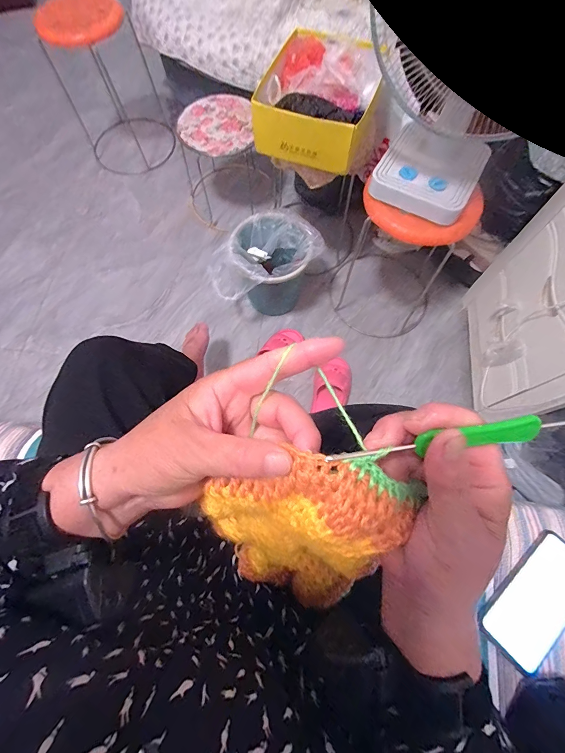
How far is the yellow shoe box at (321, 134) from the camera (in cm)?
85.7
